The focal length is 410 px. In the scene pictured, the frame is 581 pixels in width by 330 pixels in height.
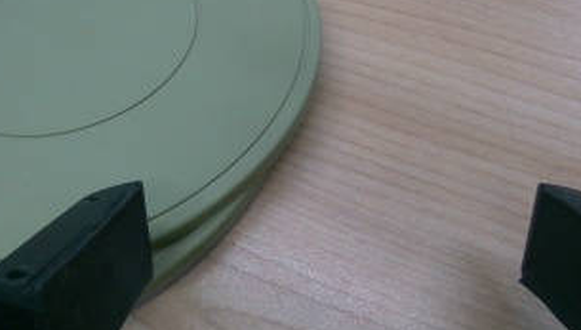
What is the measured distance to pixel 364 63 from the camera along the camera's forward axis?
141mm

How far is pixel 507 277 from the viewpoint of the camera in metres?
0.104

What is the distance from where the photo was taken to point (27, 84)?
0.364ft

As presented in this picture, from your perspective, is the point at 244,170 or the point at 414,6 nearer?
the point at 244,170

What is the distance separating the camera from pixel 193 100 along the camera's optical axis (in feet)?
0.347

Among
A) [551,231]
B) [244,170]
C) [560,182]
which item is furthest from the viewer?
[560,182]

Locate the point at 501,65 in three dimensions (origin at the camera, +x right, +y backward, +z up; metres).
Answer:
(0.072, -0.140, 0.034)

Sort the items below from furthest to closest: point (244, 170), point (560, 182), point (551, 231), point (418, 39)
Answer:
1. point (418, 39)
2. point (560, 182)
3. point (244, 170)
4. point (551, 231)

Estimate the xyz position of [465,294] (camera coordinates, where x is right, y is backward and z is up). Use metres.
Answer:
(0.044, -0.102, -0.032)

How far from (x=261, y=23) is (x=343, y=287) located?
77mm

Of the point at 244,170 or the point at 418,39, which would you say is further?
the point at 418,39

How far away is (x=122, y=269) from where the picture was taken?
0.244ft

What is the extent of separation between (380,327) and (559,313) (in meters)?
0.038

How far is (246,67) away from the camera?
0.365 feet

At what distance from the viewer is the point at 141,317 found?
10.1cm

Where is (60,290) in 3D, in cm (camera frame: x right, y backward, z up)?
(-3.3, -5.9, -1.8)

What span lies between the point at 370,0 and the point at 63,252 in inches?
5.43

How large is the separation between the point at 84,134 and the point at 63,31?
0.138ft

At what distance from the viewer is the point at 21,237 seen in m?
0.089

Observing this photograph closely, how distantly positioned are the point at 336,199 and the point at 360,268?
20mm

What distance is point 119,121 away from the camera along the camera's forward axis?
0.341 feet
